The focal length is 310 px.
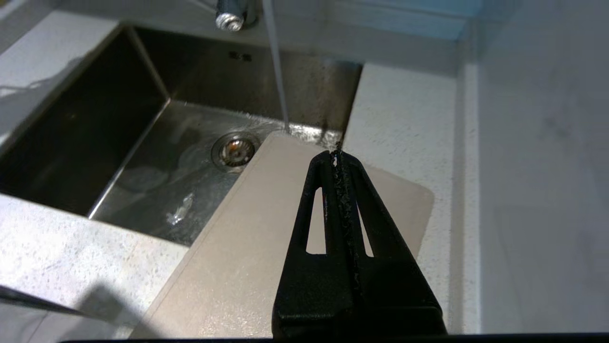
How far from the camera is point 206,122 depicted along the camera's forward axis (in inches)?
29.55

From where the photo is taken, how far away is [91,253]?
35.4 centimetres

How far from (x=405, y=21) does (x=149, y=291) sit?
23.82 inches

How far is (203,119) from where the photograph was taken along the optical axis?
755mm

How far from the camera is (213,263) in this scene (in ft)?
1.141

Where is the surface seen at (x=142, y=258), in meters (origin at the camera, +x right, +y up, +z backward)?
(-0.187, -0.098, -0.351)

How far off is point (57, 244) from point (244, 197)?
224 mm

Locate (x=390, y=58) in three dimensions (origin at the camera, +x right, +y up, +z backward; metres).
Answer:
(0.159, 0.213, -0.569)

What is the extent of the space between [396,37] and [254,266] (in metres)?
0.508

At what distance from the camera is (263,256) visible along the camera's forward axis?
35.4cm

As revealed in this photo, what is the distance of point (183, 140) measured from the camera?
719mm

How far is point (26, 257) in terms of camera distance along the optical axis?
1.153ft

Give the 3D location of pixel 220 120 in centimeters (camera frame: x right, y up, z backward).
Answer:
(-20.9, 13.1, -76.0)

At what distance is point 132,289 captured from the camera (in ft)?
1.096

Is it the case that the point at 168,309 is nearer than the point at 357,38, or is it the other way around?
the point at 168,309

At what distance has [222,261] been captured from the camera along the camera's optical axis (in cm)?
34.9

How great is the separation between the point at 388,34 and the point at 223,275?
536mm

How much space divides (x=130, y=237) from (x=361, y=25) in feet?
1.837

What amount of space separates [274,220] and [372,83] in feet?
1.014

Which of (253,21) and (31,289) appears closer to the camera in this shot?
(31,289)
